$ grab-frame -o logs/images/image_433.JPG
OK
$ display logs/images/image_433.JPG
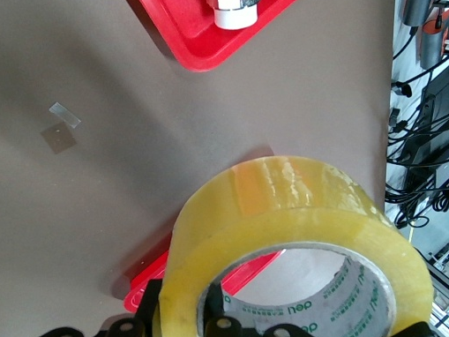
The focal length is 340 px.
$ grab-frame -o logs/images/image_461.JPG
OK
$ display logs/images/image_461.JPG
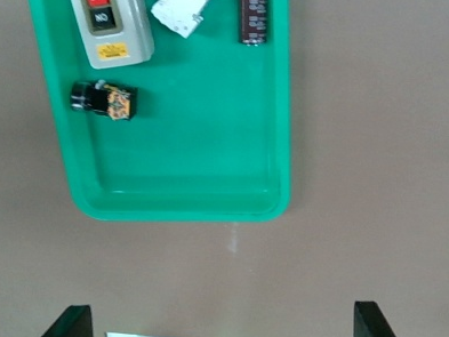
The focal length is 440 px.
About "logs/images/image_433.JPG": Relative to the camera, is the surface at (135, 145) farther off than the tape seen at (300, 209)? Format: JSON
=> {"estimate": true}
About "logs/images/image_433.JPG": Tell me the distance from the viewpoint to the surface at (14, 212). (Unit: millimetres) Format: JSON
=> {"estimate_mm": 341}
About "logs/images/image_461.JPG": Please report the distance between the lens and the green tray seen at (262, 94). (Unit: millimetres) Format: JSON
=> {"estimate_mm": 492}
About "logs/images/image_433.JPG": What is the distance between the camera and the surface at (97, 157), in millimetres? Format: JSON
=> {"estimate_mm": 359}
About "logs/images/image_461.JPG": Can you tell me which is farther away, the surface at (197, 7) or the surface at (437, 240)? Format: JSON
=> {"estimate": "surface at (437, 240)"}
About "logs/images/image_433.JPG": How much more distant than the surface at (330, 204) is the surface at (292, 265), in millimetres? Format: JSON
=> {"estimate_mm": 754}
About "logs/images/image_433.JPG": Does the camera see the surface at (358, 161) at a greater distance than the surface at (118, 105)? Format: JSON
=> {"estimate": true}
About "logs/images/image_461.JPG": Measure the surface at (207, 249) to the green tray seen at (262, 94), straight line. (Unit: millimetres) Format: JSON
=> {"estimate_mm": 226}
